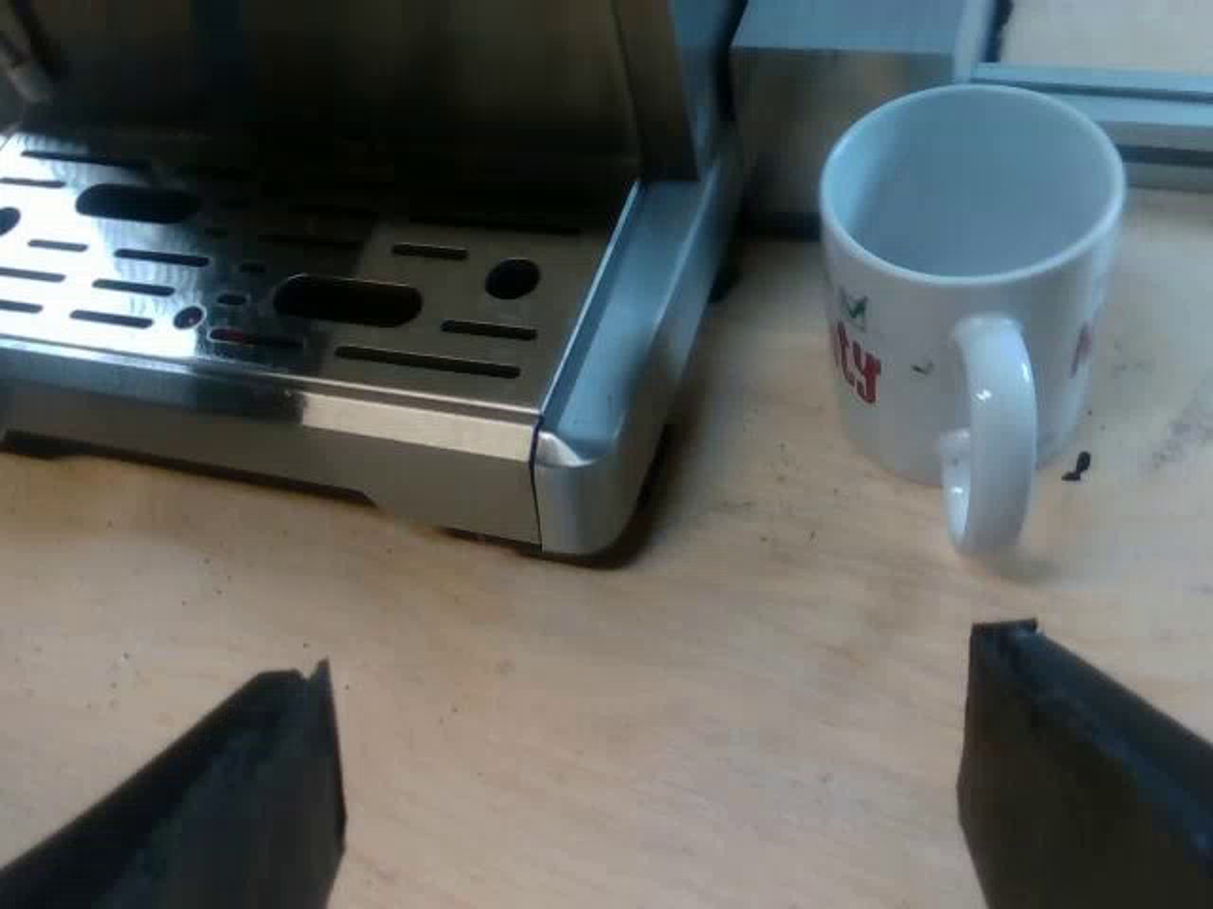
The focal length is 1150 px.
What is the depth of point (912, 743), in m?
0.333
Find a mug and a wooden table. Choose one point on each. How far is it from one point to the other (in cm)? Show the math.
Mug: pixel (910, 360), depth ≈ 33.3 cm
Wooden table: pixel (664, 644), depth ≈ 36.5 cm
Gap in the image plane ≈ 11.1 cm
Depth gap = 36.5 - 33.3 = 3.2 cm
Straight-line distance = √(gap in the image plane² + depth gap²) = √(11.1² + 3.2²) = 11.6 cm
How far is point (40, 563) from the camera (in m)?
0.430
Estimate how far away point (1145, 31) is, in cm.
49.6
